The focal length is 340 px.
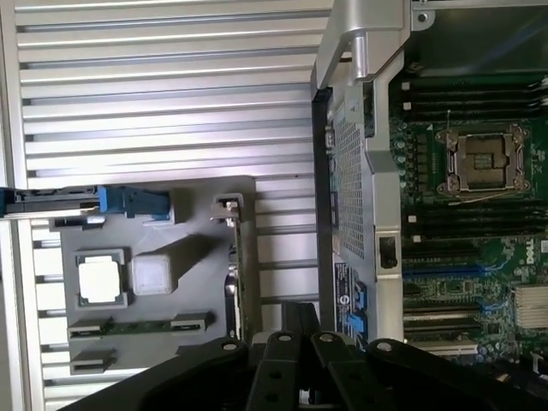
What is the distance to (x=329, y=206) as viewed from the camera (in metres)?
0.36

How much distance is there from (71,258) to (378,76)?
13.94 inches

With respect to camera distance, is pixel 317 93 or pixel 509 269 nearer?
pixel 317 93

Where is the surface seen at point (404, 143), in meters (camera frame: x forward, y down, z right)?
(0.354, -0.069, 0.137)

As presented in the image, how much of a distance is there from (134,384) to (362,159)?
18.6 centimetres

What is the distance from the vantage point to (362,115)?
22.1 cm

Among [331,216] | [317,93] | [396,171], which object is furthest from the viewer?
[331,216]

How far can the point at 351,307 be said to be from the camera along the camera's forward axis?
36.4cm

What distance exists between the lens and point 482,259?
0.36 metres

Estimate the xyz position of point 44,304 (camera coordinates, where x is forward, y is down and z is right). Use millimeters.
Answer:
(379, 108, -260)

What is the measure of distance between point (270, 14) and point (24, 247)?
37.8cm

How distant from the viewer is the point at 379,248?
0.686 ft

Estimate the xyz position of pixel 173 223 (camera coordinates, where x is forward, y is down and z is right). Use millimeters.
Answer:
(334, 14, -100)

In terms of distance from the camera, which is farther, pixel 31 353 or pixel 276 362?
pixel 31 353

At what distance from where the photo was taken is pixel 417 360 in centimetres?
9.9

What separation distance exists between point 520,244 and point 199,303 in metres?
0.35

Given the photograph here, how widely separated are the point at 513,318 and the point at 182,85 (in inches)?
17.40

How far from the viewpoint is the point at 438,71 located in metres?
0.35

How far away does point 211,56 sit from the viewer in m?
0.37

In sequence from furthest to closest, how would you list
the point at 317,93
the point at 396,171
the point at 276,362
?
the point at 317,93, the point at 396,171, the point at 276,362

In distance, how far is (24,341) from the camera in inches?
15.02

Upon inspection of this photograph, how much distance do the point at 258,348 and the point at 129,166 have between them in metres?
0.32

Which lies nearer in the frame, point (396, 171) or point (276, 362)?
point (276, 362)
